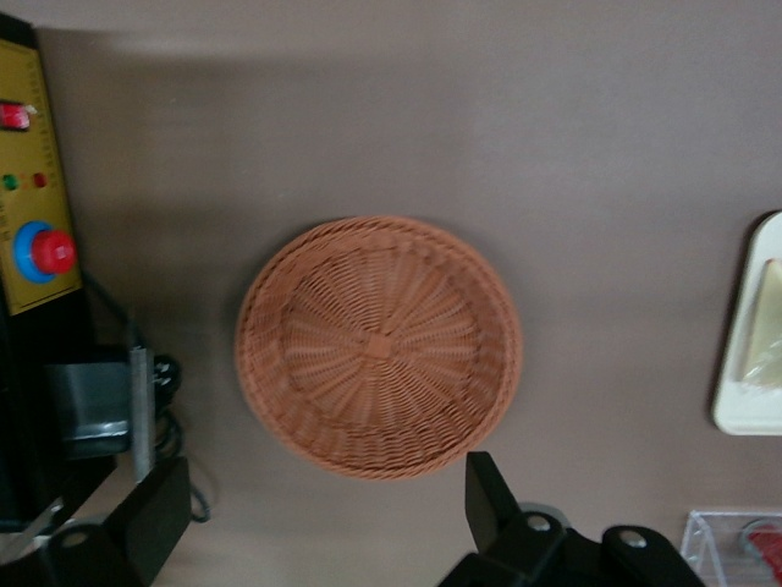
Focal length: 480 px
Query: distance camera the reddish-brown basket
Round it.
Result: 52 centimeters
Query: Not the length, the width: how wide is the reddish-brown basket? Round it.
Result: 29 centimeters
